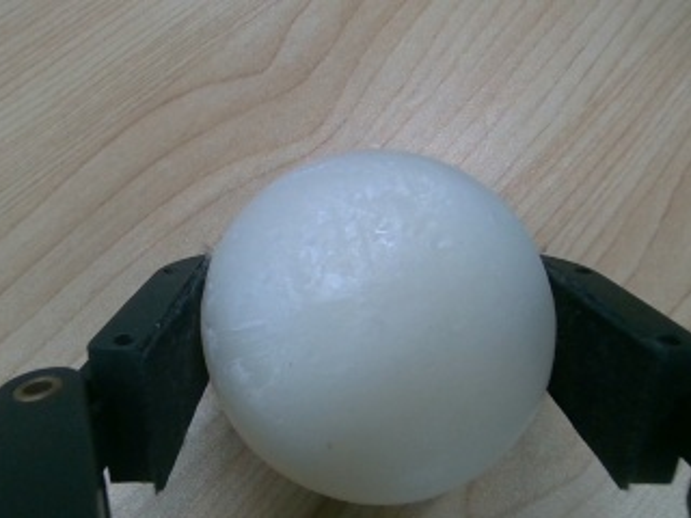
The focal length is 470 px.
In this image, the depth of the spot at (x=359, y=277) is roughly 7.2 centimetres.
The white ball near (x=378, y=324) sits 7.0 centimetres from the camera.
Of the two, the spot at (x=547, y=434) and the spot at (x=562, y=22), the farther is the spot at (x=562, y=22).
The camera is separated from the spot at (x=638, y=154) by 13.1 centimetres.
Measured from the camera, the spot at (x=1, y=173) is 12.2 centimetres away.
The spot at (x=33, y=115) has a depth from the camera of 12.7 centimetres.
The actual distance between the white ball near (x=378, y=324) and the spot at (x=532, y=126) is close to 9.1 centimetres.
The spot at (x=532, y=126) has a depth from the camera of 13.2 centimetres.
